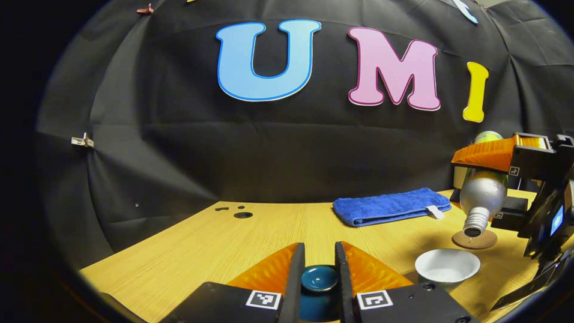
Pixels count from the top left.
Query: Tell which is farther away: pixel <163, 134> or the wooden table at <188, 248>.
Result: pixel <163, 134>
Query: If you stretched a string from the folded blue towel at <389, 206> straight to the white teacup at <447, 265>, how long would it be? Give it in m. Just the number.
Result: 0.342
Query: Measure the straight-line distance from the wooden table at <188, 248> to the teal teacup lid at <319, 283>. Give it in m. Just the number.
Result: 0.309
Query: Which lies at the greater depth: pixel <322, 153> or the white teacup at <447, 265>?
Result: pixel <322, 153>
Query: Range to the folded blue towel at <389, 206>? Give it in m. Just the number.
Result: 0.459
